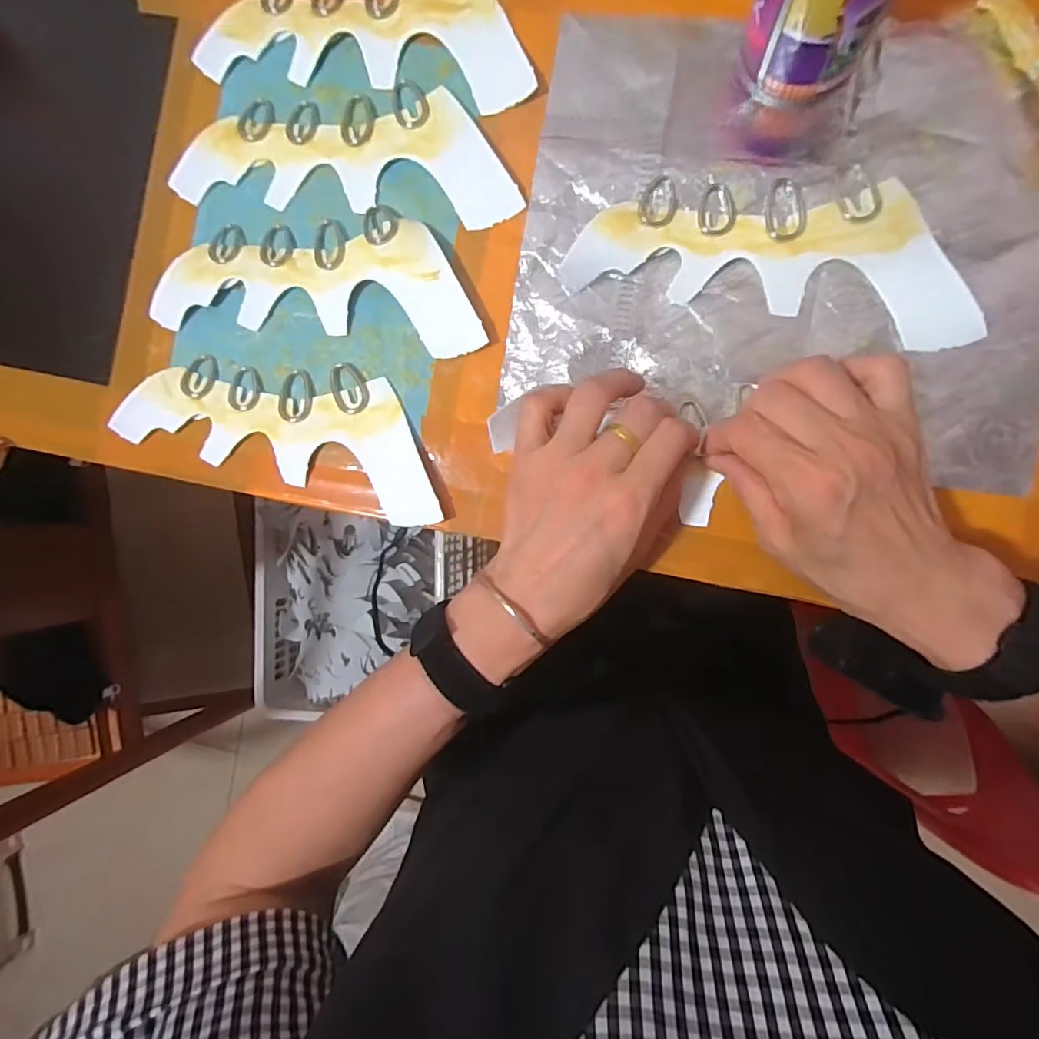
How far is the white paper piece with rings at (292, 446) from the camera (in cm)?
34.3
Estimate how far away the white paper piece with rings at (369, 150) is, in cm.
33.8
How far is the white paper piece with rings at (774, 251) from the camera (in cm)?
30.0
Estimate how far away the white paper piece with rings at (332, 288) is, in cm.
33.7
